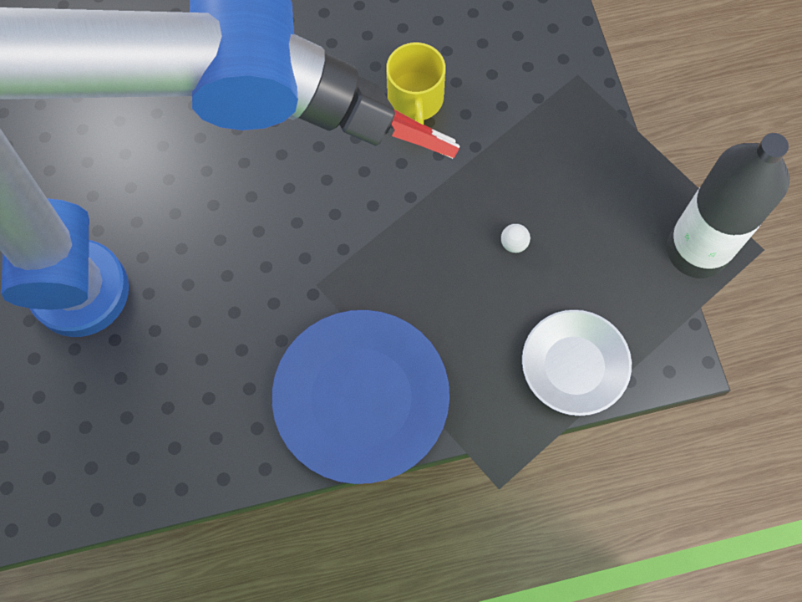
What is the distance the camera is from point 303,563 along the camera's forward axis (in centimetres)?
213.6

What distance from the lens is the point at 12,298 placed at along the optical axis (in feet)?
4.021

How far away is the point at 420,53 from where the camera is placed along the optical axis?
1437 millimetres

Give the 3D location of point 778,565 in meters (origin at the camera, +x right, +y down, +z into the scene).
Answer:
(0.810, 0.567, 2.126)

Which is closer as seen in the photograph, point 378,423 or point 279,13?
point 279,13

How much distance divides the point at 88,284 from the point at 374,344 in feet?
1.247

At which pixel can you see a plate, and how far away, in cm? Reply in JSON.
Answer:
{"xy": [576, 362], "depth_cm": 133.7}

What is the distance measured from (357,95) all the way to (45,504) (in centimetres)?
69.9

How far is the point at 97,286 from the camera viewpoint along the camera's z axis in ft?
4.368

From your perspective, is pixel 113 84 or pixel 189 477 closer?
pixel 113 84

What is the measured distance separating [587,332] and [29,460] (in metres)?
0.763

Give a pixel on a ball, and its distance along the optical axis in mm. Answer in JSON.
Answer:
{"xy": [515, 238], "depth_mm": 1359}

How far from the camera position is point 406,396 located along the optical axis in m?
1.324

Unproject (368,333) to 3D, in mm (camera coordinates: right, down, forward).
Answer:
(-45, 44, 1345)

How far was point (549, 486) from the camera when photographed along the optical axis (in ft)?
7.167

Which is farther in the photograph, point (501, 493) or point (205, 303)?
point (501, 493)

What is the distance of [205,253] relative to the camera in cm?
139.7

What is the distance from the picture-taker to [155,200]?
142.5 cm

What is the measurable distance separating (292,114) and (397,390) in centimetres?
46.9
